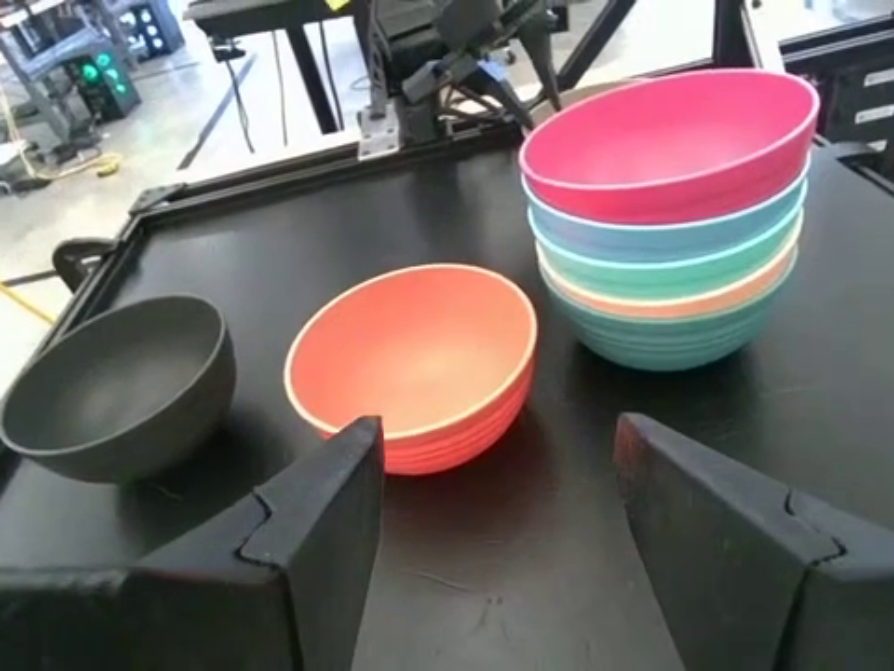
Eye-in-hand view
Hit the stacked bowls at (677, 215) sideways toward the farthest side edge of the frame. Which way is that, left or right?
left
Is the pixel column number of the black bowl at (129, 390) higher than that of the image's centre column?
no
